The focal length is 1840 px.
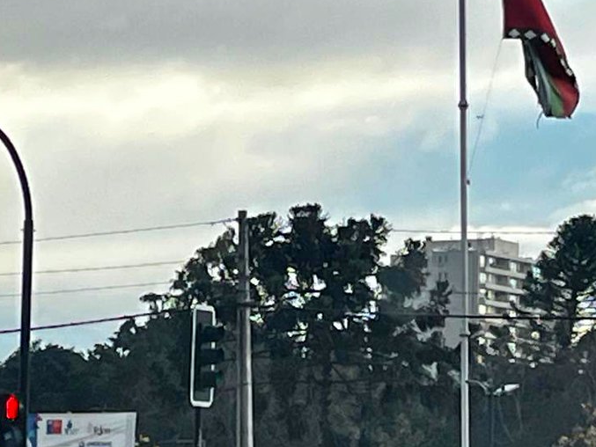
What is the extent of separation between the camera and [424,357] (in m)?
75.9

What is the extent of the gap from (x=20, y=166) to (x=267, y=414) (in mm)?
49396

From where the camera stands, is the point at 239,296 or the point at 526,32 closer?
the point at 526,32

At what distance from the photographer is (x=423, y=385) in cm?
7665

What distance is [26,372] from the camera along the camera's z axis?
25.0 meters

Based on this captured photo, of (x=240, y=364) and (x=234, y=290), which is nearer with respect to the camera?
(x=240, y=364)

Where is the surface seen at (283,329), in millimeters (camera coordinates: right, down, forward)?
(-561, 4226, 73230)

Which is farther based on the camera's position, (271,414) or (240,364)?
(271,414)

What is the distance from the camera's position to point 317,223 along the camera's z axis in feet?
242

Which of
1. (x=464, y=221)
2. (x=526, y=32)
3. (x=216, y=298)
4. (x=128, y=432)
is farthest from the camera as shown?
(x=216, y=298)

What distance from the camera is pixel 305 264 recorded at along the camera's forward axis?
73.6 metres

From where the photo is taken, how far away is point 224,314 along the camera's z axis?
228ft

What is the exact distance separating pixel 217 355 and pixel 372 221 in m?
53.2

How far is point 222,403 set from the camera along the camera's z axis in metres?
73.4

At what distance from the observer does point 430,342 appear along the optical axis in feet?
253

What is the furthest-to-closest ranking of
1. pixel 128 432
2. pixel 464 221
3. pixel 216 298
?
1. pixel 216 298
2. pixel 128 432
3. pixel 464 221

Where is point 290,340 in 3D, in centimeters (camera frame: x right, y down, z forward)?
(-28, 465, 7323)

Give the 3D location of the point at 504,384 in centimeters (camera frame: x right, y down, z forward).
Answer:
(704, 550, 6264)

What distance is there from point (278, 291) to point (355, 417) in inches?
287

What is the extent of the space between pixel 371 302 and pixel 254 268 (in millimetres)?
5335

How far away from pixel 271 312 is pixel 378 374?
211 inches

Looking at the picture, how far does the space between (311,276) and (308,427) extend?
634cm

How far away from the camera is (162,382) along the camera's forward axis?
7655 centimetres
